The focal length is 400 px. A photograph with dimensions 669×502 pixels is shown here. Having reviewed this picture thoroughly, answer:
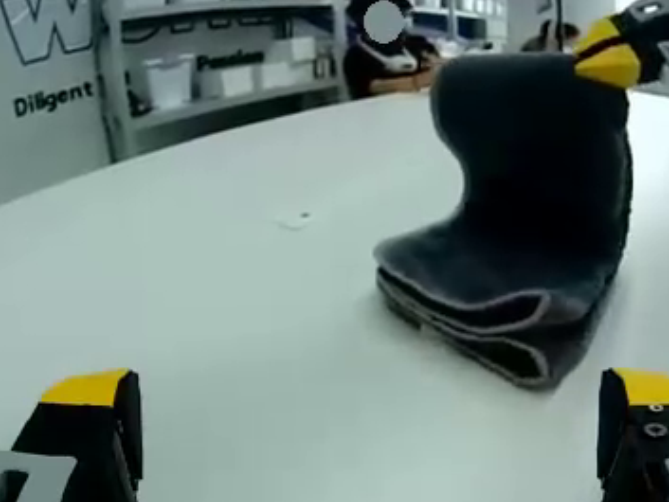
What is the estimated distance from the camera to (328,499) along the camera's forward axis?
17.7 centimetres

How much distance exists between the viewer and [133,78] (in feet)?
7.08

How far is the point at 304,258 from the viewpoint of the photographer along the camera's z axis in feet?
1.29

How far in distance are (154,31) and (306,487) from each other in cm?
272.7

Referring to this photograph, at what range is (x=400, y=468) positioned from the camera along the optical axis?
0.621 feet

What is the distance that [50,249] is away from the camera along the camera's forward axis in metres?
0.46

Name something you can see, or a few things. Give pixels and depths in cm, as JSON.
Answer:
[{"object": "big white table", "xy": [228, 315], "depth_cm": 32.2}]

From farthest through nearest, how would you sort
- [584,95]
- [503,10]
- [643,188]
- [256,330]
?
[503,10] → [643,188] → [256,330] → [584,95]

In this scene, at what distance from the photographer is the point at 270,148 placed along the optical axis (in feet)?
2.62

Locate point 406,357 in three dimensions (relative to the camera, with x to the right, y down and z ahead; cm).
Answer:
(4.8, 7.3, 26.4)

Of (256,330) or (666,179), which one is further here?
(666,179)

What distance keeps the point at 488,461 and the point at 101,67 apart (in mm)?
2615

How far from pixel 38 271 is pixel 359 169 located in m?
0.49

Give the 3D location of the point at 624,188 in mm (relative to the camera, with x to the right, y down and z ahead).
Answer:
(220, -41, 246)

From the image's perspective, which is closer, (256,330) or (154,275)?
(256,330)

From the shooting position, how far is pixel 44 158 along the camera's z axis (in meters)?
1.92

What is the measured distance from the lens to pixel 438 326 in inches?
10.49

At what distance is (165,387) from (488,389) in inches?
8.33
